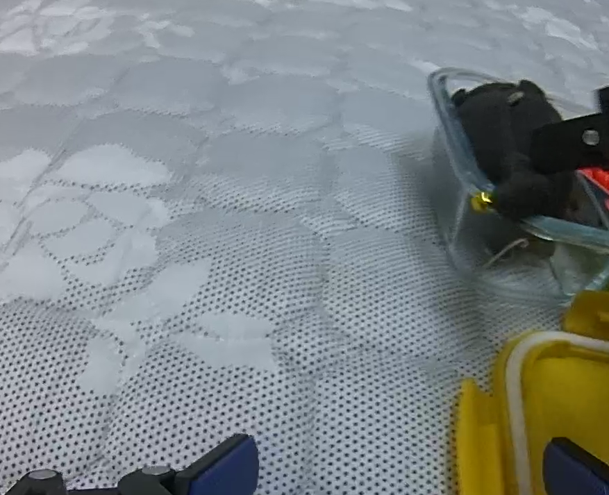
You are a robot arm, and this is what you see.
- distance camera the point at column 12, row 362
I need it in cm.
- 17.0 cm
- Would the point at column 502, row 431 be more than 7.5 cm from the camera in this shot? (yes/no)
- yes
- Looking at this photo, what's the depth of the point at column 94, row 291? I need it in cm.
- 19.8 cm
